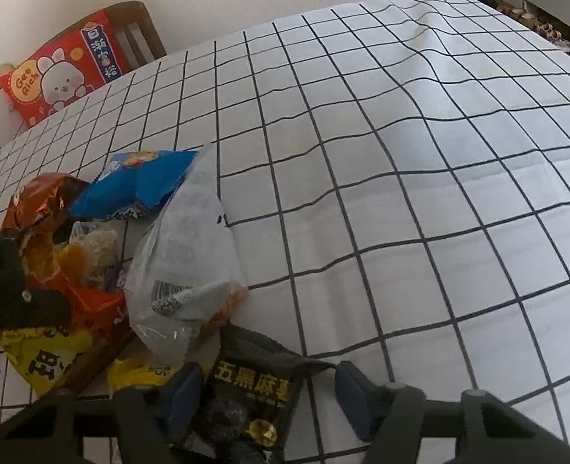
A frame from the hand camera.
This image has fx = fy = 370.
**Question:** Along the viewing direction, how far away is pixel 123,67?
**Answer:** 90.4 cm

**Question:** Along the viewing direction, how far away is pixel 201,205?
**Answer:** 21.5 cm

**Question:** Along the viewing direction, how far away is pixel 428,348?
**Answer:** 15.7 cm

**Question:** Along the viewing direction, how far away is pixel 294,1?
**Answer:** 95.5 cm

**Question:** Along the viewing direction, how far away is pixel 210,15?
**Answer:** 94.1 cm

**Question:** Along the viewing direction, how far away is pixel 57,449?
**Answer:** 5.2 cm

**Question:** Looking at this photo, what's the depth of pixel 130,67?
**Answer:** 92.8 cm

